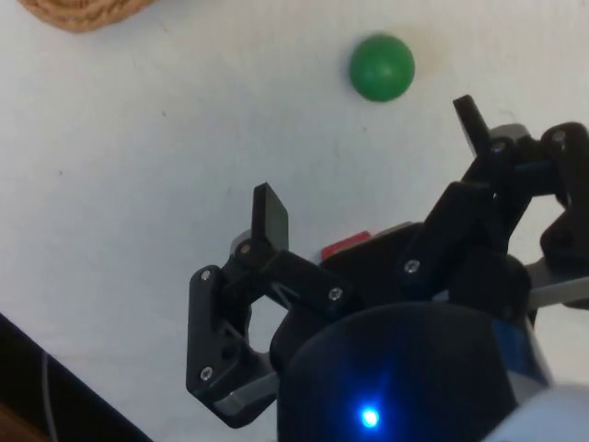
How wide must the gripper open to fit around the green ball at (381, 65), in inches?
~1.7 in

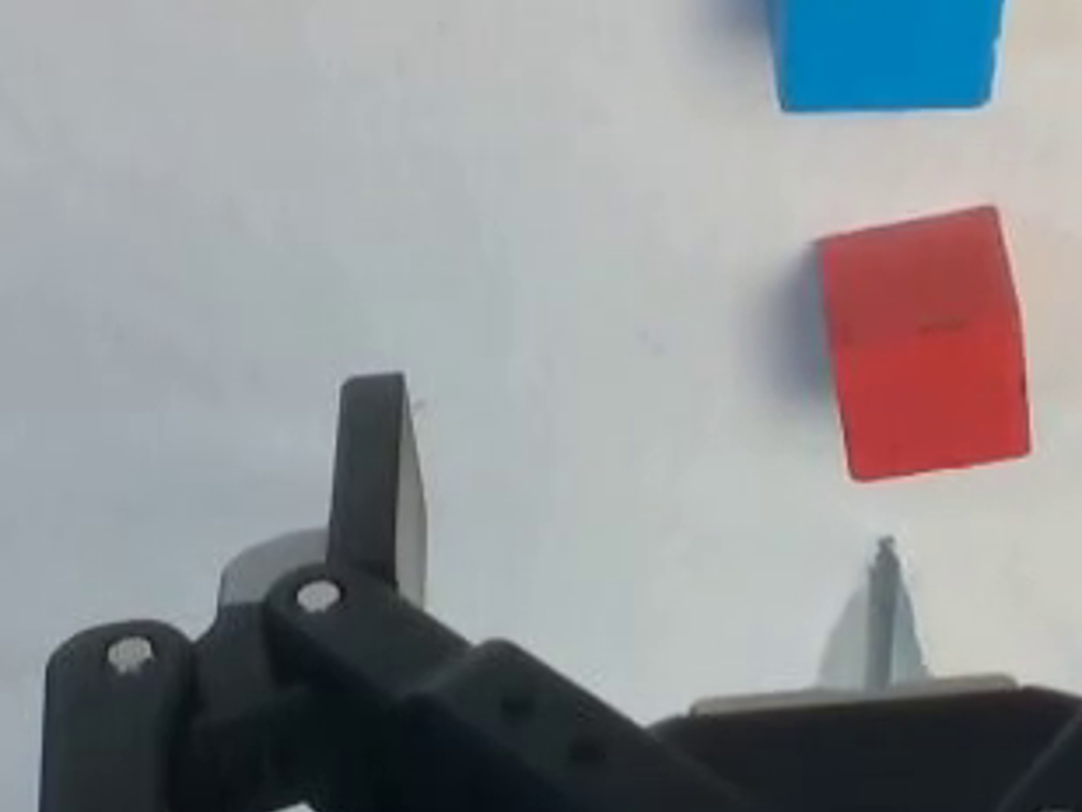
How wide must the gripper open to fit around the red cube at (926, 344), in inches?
~1.9 in

